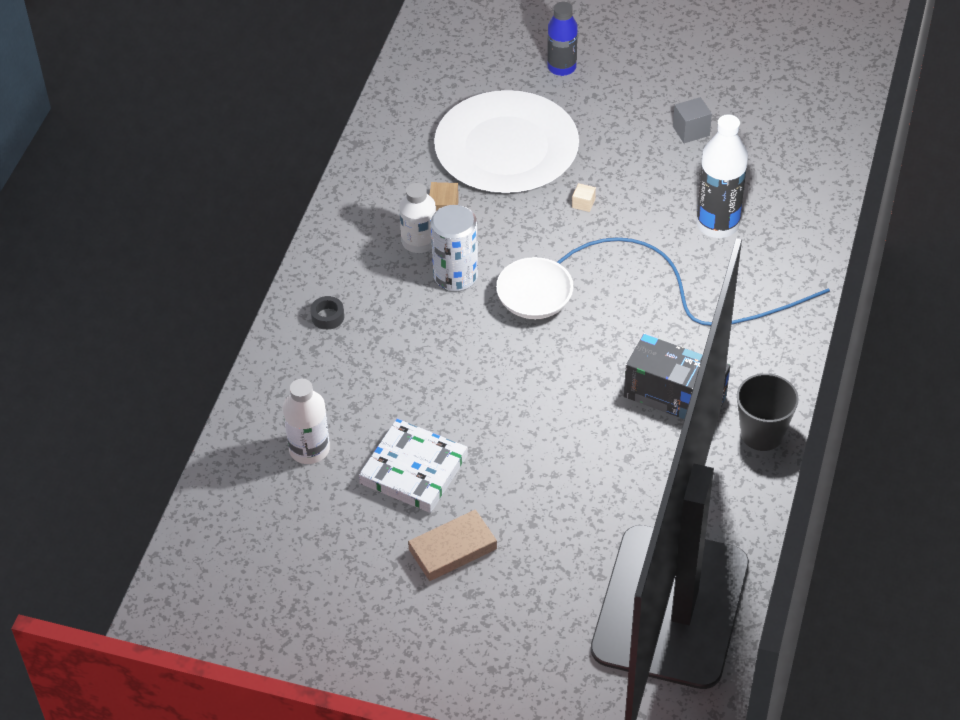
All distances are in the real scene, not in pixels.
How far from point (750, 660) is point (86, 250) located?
7.151 feet

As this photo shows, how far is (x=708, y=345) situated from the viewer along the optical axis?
233.8 cm

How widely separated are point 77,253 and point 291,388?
1.731m

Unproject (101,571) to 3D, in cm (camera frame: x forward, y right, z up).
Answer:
(377.2, -70.8, -39.6)

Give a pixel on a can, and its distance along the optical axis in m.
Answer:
(454, 247), 2.884 m

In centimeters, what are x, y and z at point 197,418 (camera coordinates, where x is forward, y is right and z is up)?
(399.7, -56.0, -11.6)

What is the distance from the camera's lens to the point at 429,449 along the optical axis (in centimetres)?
275.3

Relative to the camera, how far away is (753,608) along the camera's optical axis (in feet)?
8.563

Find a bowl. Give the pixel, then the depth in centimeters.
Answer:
(534, 288), 295.8 centimeters

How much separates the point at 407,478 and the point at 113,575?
4.007 ft

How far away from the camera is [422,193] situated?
294.1 cm

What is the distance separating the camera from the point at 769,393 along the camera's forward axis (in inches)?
109.06

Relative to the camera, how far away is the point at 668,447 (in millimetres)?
2776

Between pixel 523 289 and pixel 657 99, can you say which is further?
pixel 657 99

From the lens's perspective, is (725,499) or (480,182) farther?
(480,182)

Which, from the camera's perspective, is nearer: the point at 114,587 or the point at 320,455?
the point at 320,455

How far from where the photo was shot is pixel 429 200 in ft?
9.713

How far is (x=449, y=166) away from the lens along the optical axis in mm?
3106

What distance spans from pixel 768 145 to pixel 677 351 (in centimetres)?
51.1
